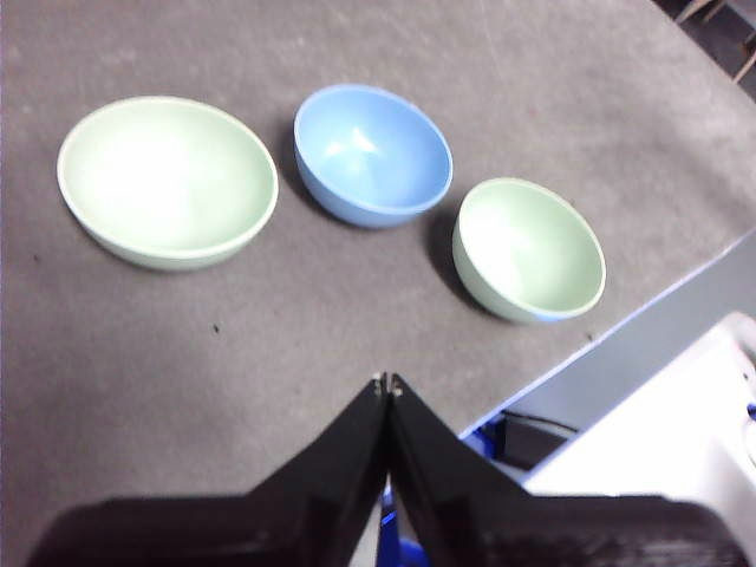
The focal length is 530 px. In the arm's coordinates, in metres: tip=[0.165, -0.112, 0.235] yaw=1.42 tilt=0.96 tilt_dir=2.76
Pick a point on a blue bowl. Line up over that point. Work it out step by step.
Blue bowl: pixel (372, 156)
Spot straight below the gripper: (268, 532)
Gap right in the picture ~ 0.058 m
Gap up in the picture ~ 0.322 m
Picture right, in the arm's axes = (cos(yaw), sin(yaw)) = (cos(1.42), sin(1.42)) = (0.150, 0.989)
Picture up, in the arm's axes = (-sin(yaw), cos(yaw)) = (-0.989, 0.150)
Move = gap right * picture right + gap up * picture up = 0.058 * (0.150, 0.989) + 0.322 * (-0.989, 0.150) = (-0.310, 0.106) m
New position = tip + move = (0.165, -0.112) + (-0.310, 0.106) = (-0.145, -0.006) m
Distance to move = sqrt((-0.310)**2 + 0.106**2) = 0.328 m
Lined up already (within 0.02 m)? 0.328 >= 0.02, so no
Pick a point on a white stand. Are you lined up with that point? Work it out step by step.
White stand: pixel (662, 425)
Spot straight below the gripper: (268, 532)
Gap right in the picture ~ 0.343 m
Gap up in the picture ~ 0.105 m
Picture right, in the arm's axes = (cos(yaw), sin(yaw)) = (cos(1.42), sin(1.42)) = (0.150, 0.989)
Picture up, in the arm's axes = (-sin(yaw), cos(yaw)) = (-0.989, 0.150)
Move = gap right * picture right + gap up * picture up = 0.343 * (0.150, 0.989) + 0.105 * (-0.989, 0.150) = (-0.052, 0.355) m
New position = tip + move = (0.165, -0.112) + (-0.052, 0.355) = (0.113, 0.243) m
Distance to move = sqrt((-0.052)**2 + 0.355**2) = 0.359 m
Lined up (within 0.02 m)? 0.359 >= 0.02, so no
